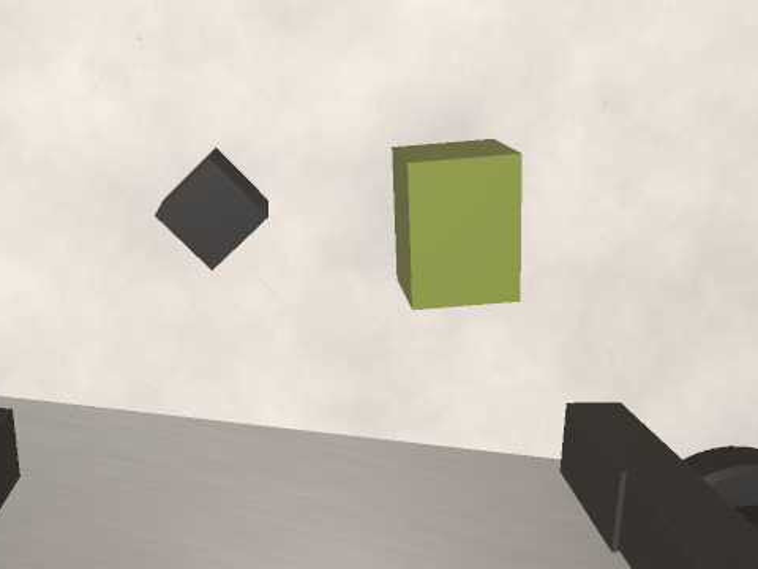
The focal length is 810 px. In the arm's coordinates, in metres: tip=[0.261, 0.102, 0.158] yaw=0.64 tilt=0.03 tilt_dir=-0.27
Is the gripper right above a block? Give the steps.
Block: at (213, 209)
Spot straight below the gripper: (274, 166)
Gap right in the image ≈ -0.024 m
Gap up in the image ≈ -0.012 m
Image right, in the arm's axes = (cos(yaw), sin(yaw)) = (cos(0.64), sin(0.64)) = (0.802, 0.597)
Image up, in the arm's axes = (-sin(yaw), cos(yaw)) = (-0.597, 0.802)
Move = gap right × image right + gap up × image up = -0.024 × (0.802, 0.597) + (-0.012) × (-0.597, 0.802) = (-0.012, -0.024) m
Target = tip + move = (0.261, 0.102) + (-0.012, -0.024) = (0.249, 0.078) m
Distance to move = √((-0.012)² + (-0.024)²) = 0.027 m
Lined up (within 0.02 m)? 0.027 ≥ 0.02, so no
